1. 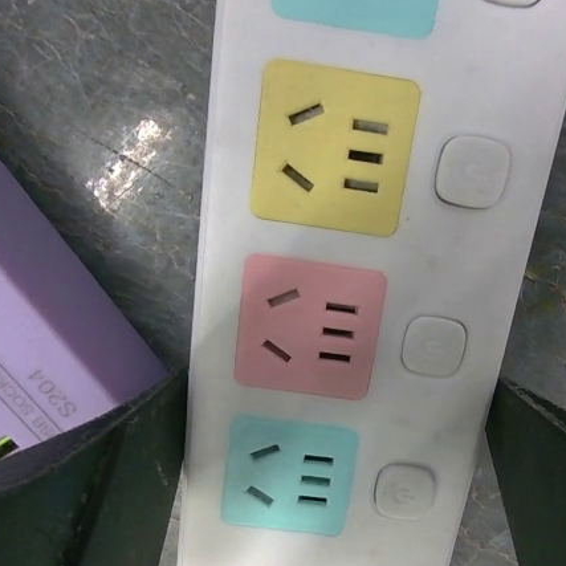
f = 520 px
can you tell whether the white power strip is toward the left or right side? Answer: right
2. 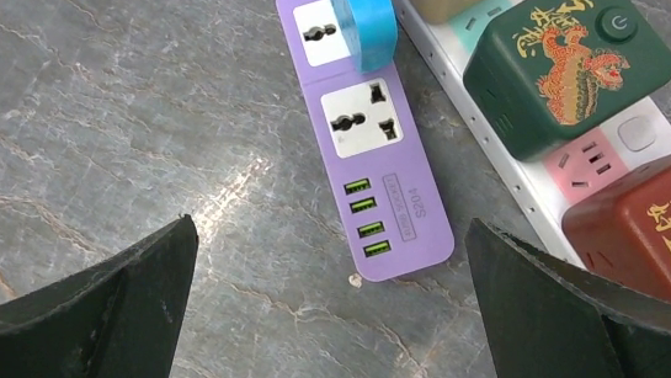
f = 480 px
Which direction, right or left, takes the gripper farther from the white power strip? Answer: left
